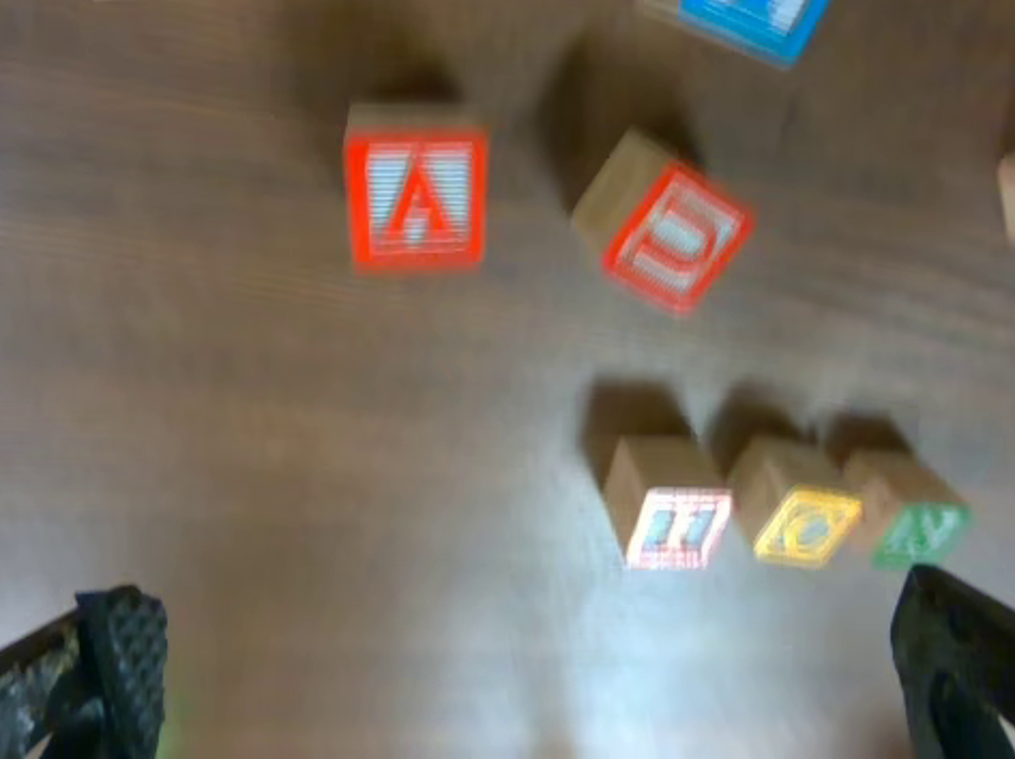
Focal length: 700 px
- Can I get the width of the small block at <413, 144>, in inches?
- 1.2 in
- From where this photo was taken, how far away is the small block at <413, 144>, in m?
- 0.147 m
